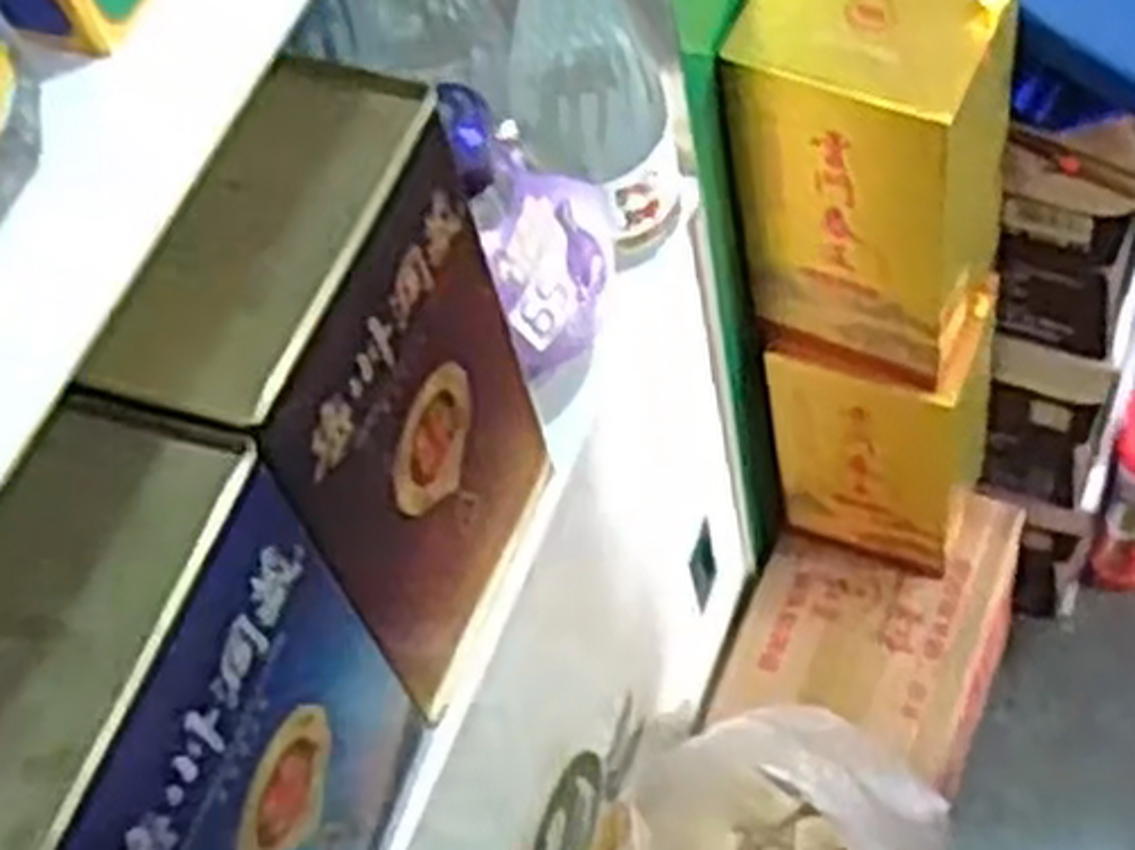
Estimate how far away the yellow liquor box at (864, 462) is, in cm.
124.5
